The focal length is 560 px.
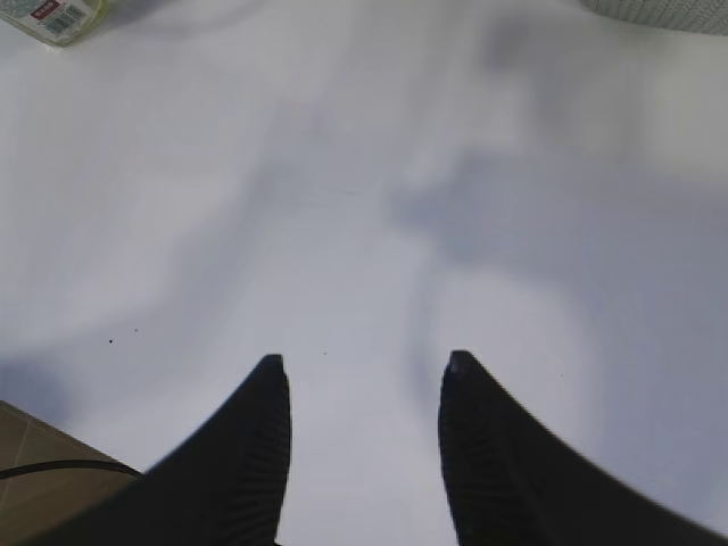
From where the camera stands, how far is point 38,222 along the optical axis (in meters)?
0.40

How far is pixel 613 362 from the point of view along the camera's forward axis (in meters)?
0.30

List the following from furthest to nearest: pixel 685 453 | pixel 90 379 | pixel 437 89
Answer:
1. pixel 90 379
2. pixel 437 89
3. pixel 685 453

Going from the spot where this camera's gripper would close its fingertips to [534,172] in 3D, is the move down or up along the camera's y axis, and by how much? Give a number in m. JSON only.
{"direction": "up", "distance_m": 0.071}

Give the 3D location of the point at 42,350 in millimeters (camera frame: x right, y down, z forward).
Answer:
(-220, 67, 383)

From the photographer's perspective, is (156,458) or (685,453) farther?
(156,458)

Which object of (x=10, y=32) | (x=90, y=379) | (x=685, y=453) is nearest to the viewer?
(x=685, y=453)

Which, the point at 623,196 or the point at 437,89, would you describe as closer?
the point at 623,196

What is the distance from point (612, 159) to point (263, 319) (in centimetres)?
22.2

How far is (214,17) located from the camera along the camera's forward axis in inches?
14.89

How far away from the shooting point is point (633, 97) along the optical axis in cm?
30.8

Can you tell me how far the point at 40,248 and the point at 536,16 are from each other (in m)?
0.36

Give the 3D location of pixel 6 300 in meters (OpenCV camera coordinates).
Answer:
(-0.252, 0.034, 0.394)

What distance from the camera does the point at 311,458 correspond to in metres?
0.33

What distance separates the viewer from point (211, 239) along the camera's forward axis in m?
0.36

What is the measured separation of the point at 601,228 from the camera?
0.999 ft

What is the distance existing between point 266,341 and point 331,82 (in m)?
0.17

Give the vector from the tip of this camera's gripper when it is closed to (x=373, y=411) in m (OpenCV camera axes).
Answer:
(0.005, 0.067, 0.203)

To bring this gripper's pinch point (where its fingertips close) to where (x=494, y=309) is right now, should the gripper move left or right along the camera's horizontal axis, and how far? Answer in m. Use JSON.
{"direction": "right", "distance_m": 0.073}

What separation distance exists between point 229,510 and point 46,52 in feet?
1.44

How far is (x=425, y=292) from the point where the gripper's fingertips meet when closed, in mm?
206

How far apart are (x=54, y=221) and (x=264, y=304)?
0.555ft

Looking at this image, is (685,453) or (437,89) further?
(437,89)

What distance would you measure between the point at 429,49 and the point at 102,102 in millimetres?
229

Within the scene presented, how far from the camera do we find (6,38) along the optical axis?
42.0cm

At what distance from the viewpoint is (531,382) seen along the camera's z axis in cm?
30.5

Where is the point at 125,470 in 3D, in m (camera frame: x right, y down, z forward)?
(-0.158, 0.143, 0.369)
